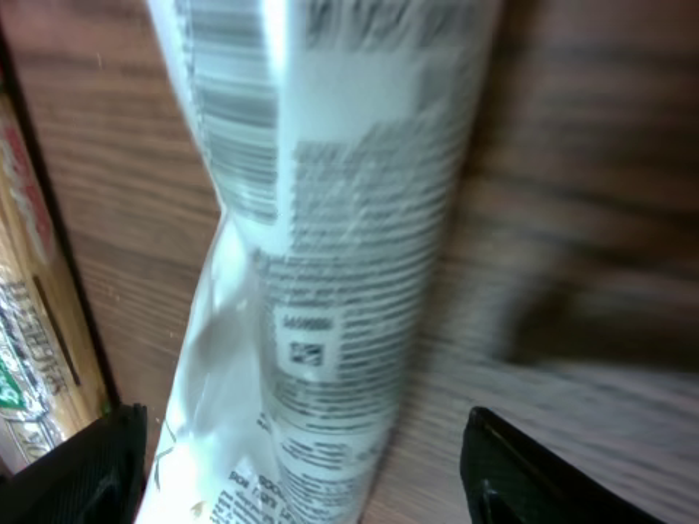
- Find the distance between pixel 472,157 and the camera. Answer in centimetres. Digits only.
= 9.0
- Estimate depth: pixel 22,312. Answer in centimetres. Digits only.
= 15.6
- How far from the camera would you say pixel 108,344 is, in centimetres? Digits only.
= 18.7
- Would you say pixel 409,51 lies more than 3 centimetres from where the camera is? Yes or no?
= Yes.
